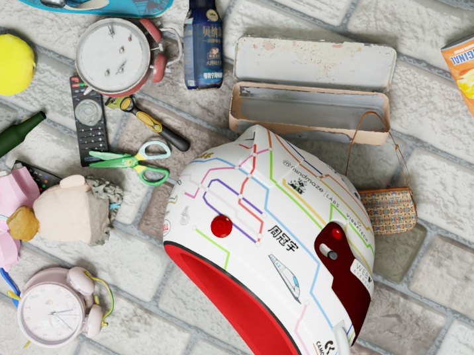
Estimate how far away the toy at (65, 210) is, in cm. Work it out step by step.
Opposite edges: (16, 210), (116, 216)
Real size parallel to the image plane ≈ 14.9 cm
Apparent size = √((116 − 16)² + (216 − 210)²) = 100 px
Focal length ≈ 610 px
Depth = focal length × real size / apparent size = 610 × 14.9 / 100 = 90.9 cm
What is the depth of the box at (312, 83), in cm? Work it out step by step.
Opposite edges: (233, 86), (388, 101)
Real size parallel to the image plane ≈ 21.4 cm
Apparent size = √((388 − 233)² + (101 − 86)²) = 156 px
Depth = focal length × real size / apparent size = 610 × 21.4 / 156 = 83.7 cm
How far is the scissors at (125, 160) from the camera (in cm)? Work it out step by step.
Opposite edges: (89, 153), (171, 153)
Real size parallel to the image plane ≈ 12.4 cm
Apparent size = 171 − 89 = 82 px
Depth = focal length × real size / apparent size = 610 × 12.4 / 82 = 92.2 cm
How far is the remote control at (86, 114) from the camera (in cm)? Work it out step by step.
Opposite edges: (75, 74), (88, 166)
Real size parallel to the image plane ≈ 14.3 cm
Apparent size = √((88 − 75)² + (166 − 74)²) = 93 px
Depth = focal length × real size / apparent size = 610 × 14.3 / 93 = 93.8 cm
